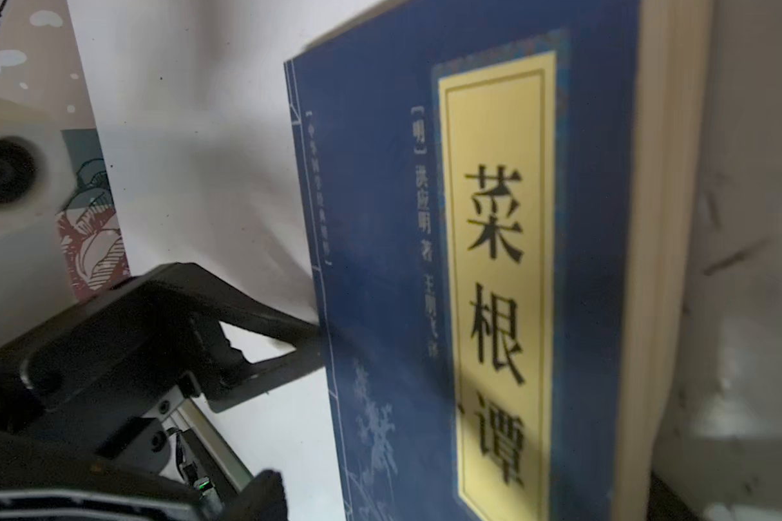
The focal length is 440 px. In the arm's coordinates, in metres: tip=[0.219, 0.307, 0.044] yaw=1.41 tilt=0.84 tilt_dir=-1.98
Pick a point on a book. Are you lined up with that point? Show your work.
Book: at (497, 108)
Going straight down, the gripper lands at: (480, 465)
Error right in the picture ≈ 0.003 m
Error up in the picture ≈ 0.074 m
Picture right, in the arm's axes = (cos(yaw), sin(yaw)) = (cos(1.41), sin(1.41)) = (0.160, 0.987)
Picture up, in the arm's axes = (-sin(yaw), cos(yaw)) = (-0.987, 0.160)
Move = error right · picture right + error up · picture up = 0.003 · (0.160, 0.987) + 0.074 · (-0.987, 0.160) = (-0.073, 0.015) m
New position = tip + move = (0.219, 0.307) + (-0.073, 0.015) = (0.146, 0.322) m
Distance to move = √((-0.073)² + 0.015²) = 0.075 m
Lined up (within 0.02 m)? 0.075 ≥ 0.02, so no
